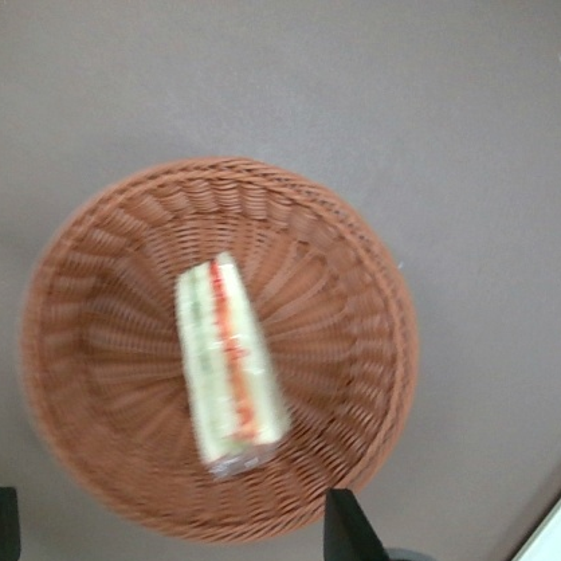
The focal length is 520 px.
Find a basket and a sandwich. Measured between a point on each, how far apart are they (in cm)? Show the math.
Basket: at (97, 282), depth: about 41.3 cm
Sandwich: at (230, 363), depth: about 33.5 cm
Gap across the image: about 11.8 cm
Depth gap = 41.3 - 33.5 = 7.8 cm
Straight-line distance = sqrt(gap across the image^2 + depth gap^2) = sqrt(11.8^2 + 7.8^2) = 14.1 cm
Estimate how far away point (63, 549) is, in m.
0.483
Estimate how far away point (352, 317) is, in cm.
40.2
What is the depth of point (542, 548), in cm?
44.5
